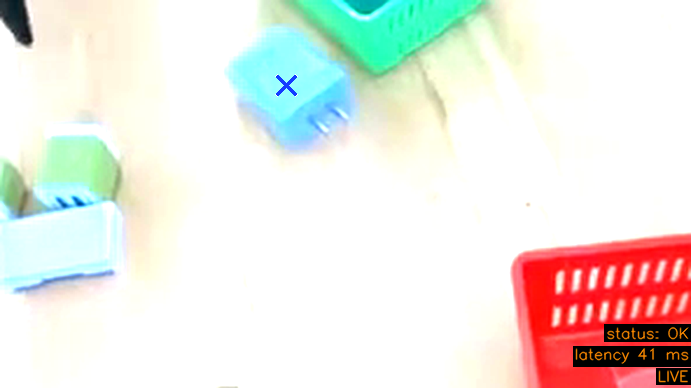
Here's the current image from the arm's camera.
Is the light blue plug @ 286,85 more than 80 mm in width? nope
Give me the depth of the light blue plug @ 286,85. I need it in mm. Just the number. 404
